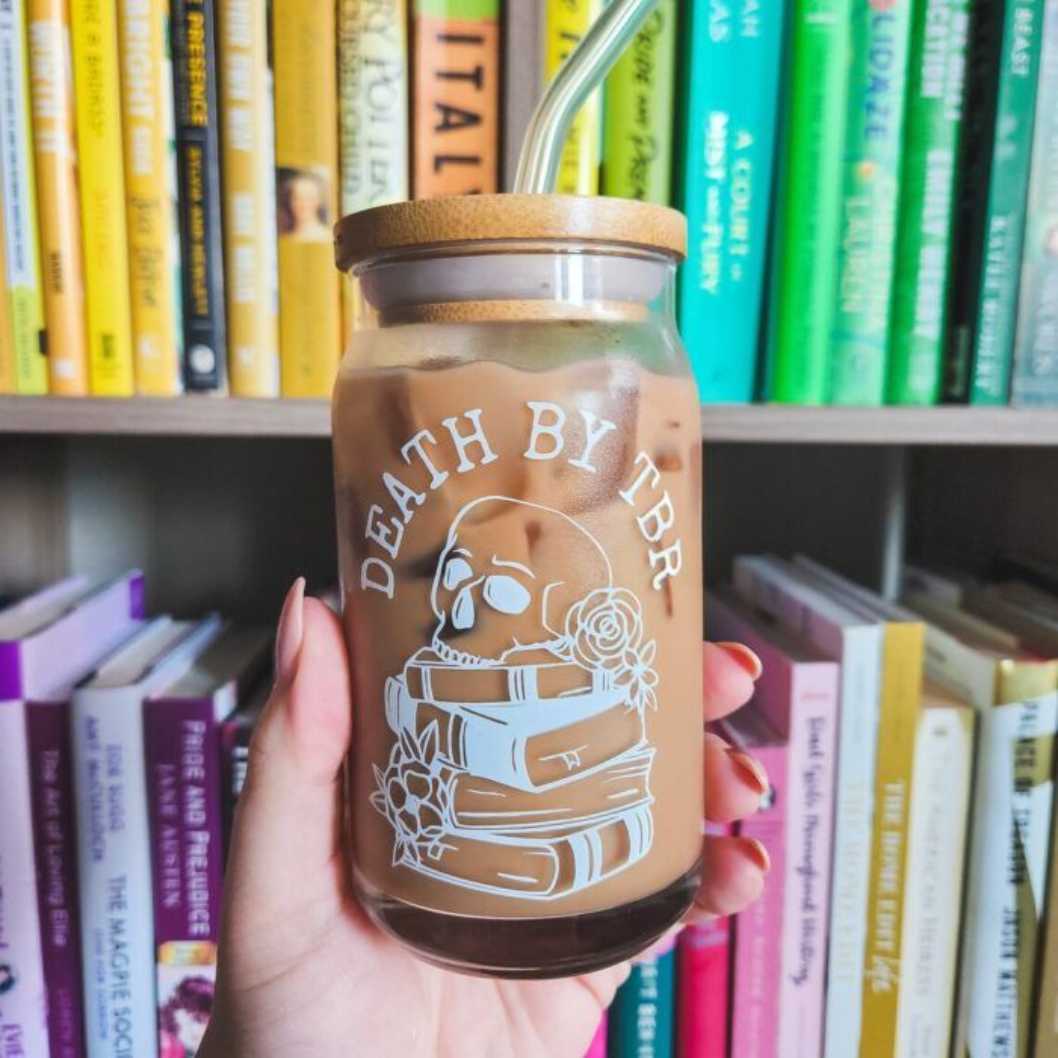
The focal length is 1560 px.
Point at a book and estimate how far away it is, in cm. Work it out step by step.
Location: (703, 989)
Edge pixels: (697, 1057), (709, 919)
Span in the image = √((709 − 697)² + (1057 − 919)²) = 139 px
Physical span ≈ 4.5 cm
Depth = focal length × physical span / span in the image = 1560 × 4.5 / 139 = 50.5 cm
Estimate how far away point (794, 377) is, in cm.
48.8
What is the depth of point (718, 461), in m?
0.639
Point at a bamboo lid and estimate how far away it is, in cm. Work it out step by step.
Location: (507, 222)
Edge pixels: (334, 228), (685, 219)
Span in the image = √((685 − 334)² + (228 − 219)²) = 351 px
Physical span ≈ 7.8 cm
Depth = focal length × physical span / span in the image = 1560 × 7.8 / 351 = 34.7 cm
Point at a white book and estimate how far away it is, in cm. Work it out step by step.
Location: (121, 832)
Edge pixels: (106, 1055), (154, 620)
Span in the image = √((154 − 106)² + (1055 − 620)²) = 438 px
Physical span ≈ 13.6 cm
Depth = focal length × physical span / span in the image = 1560 × 13.6 / 438 = 48.4 cm
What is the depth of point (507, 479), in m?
0.352
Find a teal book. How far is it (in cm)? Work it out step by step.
Location: (644, 1010)
Edge pixels: (631, 1057), (670, 948)
Span in the image = √((670 − 631)² + (1057 − 948)²) = 116 px
Physical span ≈ 3.7 cm
Depth = focal length × physical span / span in the image = 1560 × 3.7 / 116 = 49.8 cm
